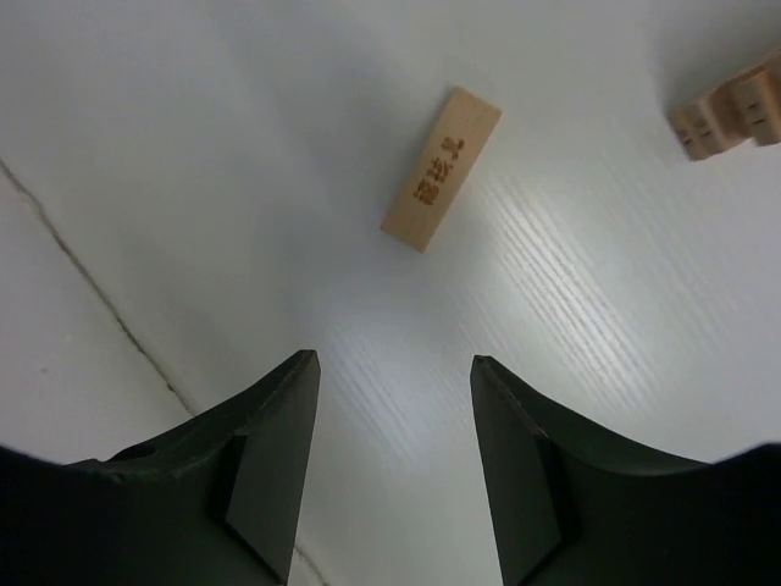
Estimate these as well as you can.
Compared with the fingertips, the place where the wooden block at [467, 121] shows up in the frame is higher.
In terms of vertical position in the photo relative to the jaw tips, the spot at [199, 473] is further down.
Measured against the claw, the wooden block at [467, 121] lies right.
